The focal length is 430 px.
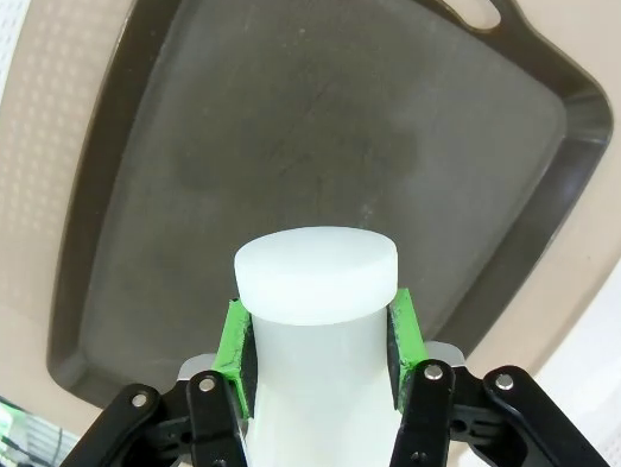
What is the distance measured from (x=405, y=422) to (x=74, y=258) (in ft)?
0.83

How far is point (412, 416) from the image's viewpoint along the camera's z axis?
0.292 feet

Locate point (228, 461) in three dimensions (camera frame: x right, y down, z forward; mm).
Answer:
(-17, 47, 80)

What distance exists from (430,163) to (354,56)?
80 mm

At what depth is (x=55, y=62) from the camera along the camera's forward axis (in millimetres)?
229

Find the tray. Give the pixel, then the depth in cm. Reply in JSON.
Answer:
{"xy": [291, 131], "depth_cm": 24.9}

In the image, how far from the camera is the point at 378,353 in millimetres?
133

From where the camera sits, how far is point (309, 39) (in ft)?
0.74

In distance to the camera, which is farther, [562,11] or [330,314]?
[562,11]

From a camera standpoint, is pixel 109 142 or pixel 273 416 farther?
pixel 109 142

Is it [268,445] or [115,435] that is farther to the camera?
[268,445]

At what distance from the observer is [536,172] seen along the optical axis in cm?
25.6

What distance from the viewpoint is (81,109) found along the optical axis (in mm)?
245

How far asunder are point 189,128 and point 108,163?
5.6 cm

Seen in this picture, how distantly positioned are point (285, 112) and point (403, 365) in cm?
17.4

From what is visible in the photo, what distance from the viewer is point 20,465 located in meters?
0.58

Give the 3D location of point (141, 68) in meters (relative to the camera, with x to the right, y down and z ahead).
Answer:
(-0.099, -0.096, 0.225)

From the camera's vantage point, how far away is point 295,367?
0.13 metres
